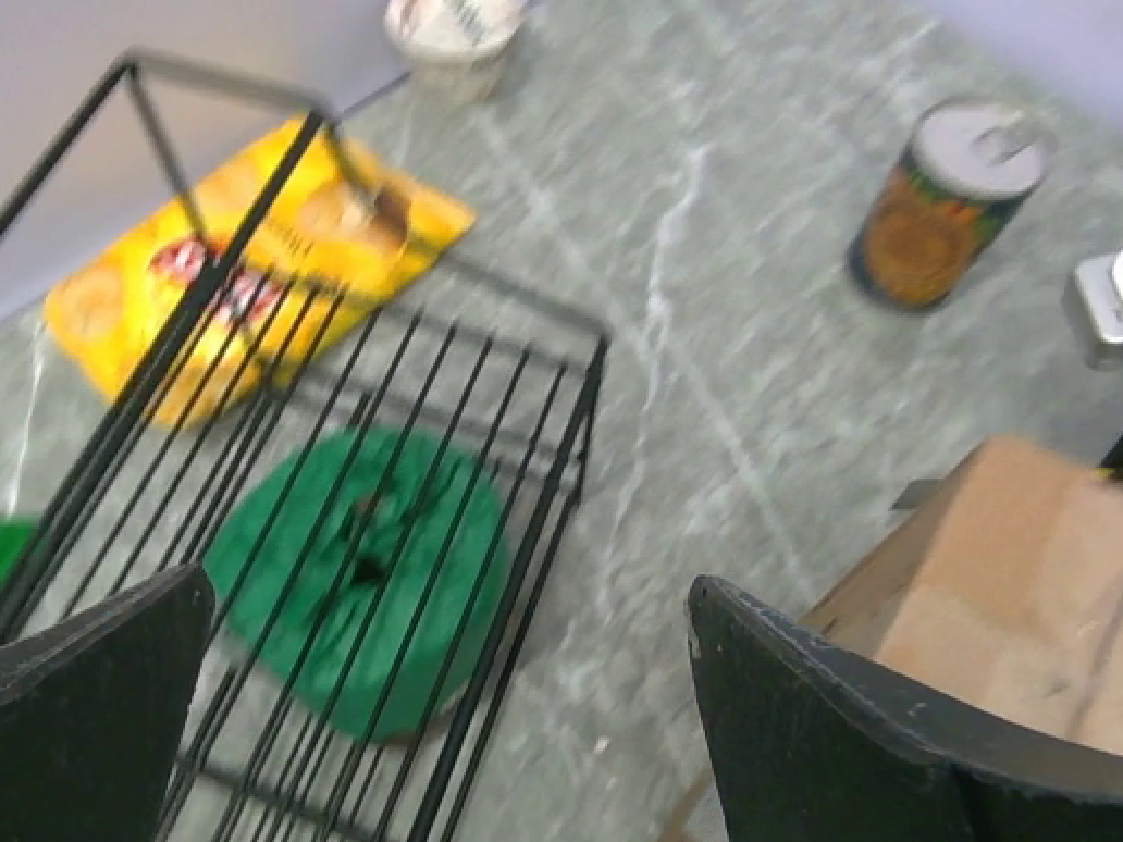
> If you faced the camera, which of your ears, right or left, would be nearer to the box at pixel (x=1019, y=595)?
Left.
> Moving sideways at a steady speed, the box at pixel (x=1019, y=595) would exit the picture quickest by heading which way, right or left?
Right.
